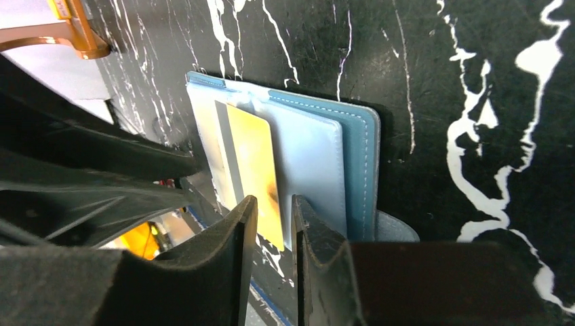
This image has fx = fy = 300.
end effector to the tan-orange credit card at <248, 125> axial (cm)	2.7
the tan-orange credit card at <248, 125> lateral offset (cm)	1.1 to the left
